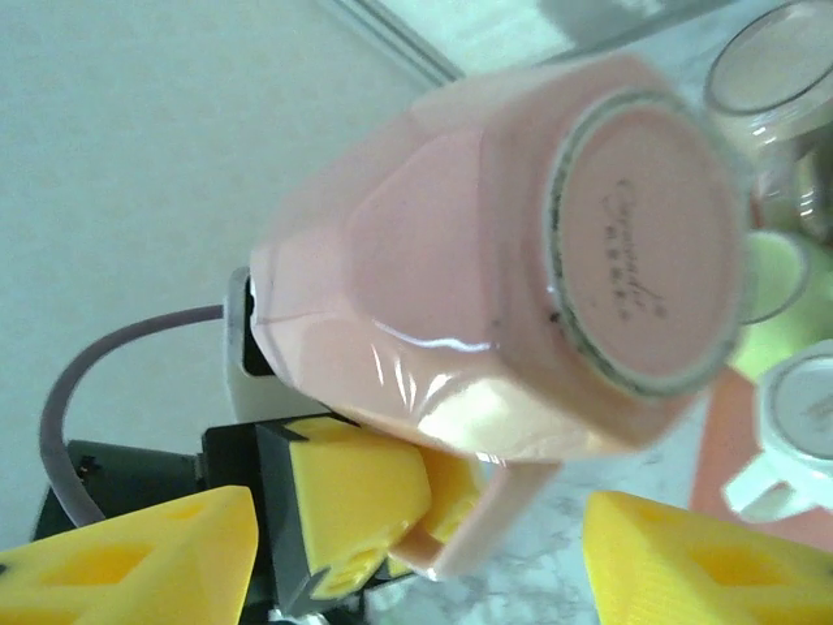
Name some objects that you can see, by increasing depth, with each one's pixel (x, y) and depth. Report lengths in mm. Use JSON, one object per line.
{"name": "white mug", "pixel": [792, 474], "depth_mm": 225}
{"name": "light green cup", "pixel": [792, 310], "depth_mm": 246}
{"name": "pink placemat", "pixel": [728, 442], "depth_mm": 338}

